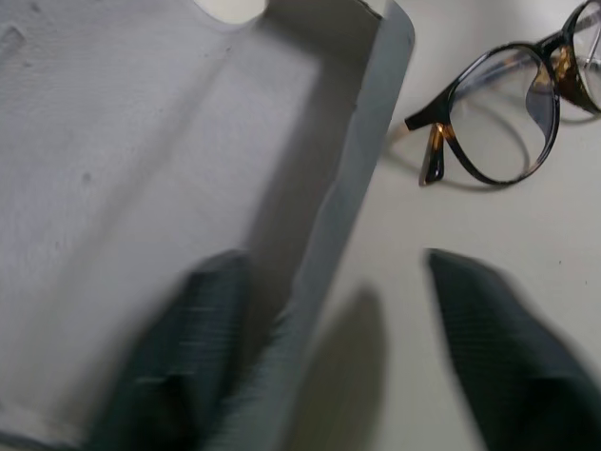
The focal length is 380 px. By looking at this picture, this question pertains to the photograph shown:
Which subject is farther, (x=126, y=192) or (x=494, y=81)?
(x=494, y=81)

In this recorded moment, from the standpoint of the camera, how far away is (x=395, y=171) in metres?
0.13

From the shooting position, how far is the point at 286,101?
0.434 ft

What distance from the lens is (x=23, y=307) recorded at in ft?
0.27

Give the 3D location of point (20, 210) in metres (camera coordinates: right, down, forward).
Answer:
(-0.070, -0.004, 0.092)

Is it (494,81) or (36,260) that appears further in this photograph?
(494,81)

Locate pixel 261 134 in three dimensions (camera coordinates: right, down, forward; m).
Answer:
(-0.013, -0.030, 0.126)

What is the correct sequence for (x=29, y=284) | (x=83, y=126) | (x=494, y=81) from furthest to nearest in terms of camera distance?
(x=494, y=81), (x=83, y=126), (x=29, y=284)

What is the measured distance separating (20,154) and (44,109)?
16 millimetres

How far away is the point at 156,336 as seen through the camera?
0.217 ft

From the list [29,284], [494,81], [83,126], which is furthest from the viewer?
[494,81]

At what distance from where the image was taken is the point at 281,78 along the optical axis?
0.14 metres

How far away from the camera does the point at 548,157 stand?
0.480ft

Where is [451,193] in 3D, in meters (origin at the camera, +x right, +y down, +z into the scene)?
(0.053, -0.011, 0.132)

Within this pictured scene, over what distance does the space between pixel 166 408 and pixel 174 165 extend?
7.3 centimetres

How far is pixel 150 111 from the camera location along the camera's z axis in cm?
11.7

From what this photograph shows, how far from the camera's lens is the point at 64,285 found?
0.283ft

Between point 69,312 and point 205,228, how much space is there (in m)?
0.04

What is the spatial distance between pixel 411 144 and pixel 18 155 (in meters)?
0.12

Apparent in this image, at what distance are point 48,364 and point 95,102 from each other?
0.07 meters

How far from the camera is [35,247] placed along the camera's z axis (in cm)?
8.8

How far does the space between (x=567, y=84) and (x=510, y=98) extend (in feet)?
0.10

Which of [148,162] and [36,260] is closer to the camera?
[36,260]
